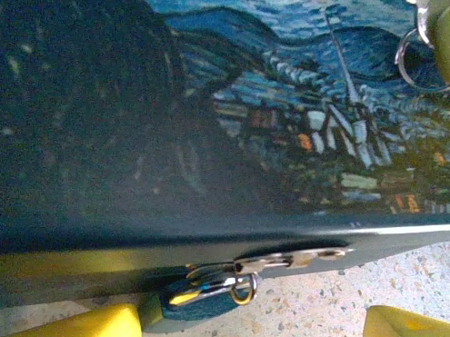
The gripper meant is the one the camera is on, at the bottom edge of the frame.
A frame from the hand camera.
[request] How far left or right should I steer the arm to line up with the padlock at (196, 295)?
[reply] left: 1.2 cm
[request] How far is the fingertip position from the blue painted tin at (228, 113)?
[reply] 6.3 cm
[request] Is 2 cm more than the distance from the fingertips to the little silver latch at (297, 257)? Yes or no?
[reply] no
